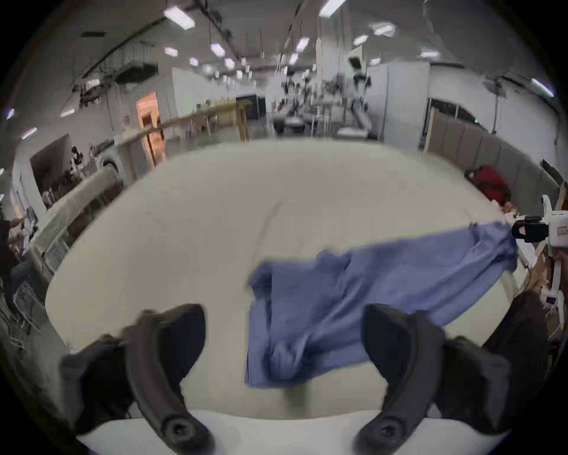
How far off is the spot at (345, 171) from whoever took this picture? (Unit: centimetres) ~52.1 centimetres
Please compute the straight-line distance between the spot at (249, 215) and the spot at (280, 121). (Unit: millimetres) ~3600 millimetres
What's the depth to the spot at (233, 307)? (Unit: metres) ~0.202 metres
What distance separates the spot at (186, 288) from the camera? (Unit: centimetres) ~22.3 centimetres
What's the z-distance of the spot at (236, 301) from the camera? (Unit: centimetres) ~20.9 centimetres
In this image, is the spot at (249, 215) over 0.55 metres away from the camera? no
